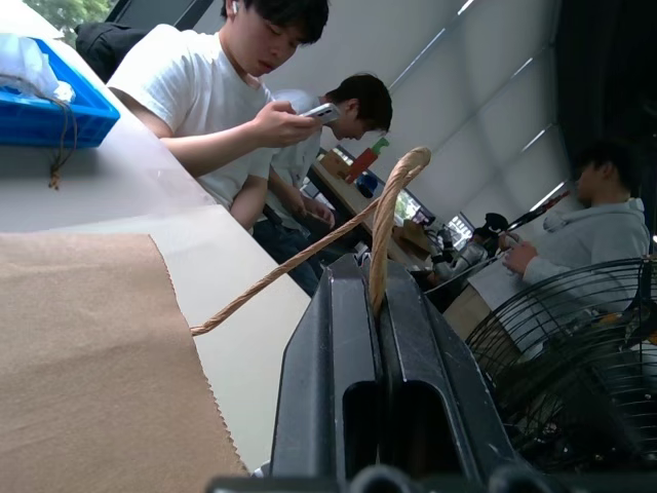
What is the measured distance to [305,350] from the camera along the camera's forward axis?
0.065 metres

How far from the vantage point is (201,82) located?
33.72 inches

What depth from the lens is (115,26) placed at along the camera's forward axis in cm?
83.8

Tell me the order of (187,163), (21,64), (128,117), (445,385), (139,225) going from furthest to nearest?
(187,163), (128,117), (139,225), (21,64), (445,385)

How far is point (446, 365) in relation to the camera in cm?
6.5

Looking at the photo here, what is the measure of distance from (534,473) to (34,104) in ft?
1.512

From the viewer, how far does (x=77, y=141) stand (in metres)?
0.450

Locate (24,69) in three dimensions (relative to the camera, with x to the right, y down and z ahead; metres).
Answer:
(-0.281, -0.165, 0.370)

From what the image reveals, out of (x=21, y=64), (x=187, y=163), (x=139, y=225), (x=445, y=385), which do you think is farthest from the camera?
(x=187, y=163)

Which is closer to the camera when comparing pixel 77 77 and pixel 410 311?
pixel 410 311

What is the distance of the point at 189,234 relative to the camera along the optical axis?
1.724ft

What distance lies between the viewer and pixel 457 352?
68 mm

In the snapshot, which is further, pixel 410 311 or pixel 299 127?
pixel 299 127

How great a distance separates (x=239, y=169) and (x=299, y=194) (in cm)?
41.3

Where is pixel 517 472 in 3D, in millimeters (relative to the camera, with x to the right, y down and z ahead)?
(24, 28, 50)

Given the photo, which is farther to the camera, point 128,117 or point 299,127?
point 299,127

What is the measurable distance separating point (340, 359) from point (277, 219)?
1.207 m

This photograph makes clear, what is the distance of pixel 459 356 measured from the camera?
0.067 metres

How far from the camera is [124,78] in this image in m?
0.759

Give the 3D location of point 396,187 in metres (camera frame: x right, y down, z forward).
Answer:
(0.014, -0.012, 0.081)

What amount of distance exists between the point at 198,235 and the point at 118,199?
113 mm

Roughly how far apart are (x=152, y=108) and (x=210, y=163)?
148 millimetres

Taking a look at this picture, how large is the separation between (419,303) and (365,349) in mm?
16
